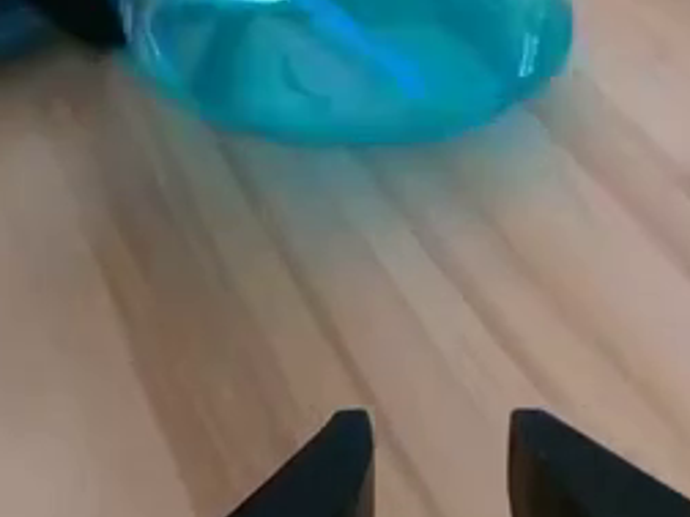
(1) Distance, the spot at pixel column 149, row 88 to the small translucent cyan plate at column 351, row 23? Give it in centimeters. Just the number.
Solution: 7.4
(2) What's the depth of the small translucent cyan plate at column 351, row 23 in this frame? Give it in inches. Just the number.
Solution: 12.3
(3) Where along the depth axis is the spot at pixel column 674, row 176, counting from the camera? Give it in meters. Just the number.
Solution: 0.265
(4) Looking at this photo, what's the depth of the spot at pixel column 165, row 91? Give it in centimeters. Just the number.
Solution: 29.1
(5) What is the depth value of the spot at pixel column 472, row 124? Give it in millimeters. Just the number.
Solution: 283
